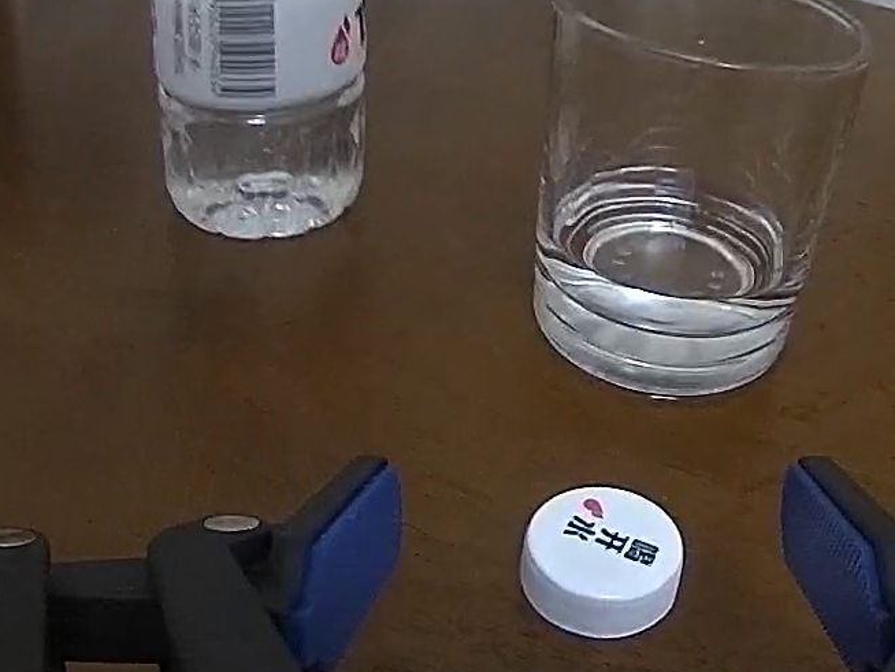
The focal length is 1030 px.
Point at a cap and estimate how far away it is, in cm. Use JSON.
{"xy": [606, 561], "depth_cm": 17.6}
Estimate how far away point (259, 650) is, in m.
0.07
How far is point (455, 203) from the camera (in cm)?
30.7
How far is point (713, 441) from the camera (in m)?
0.23
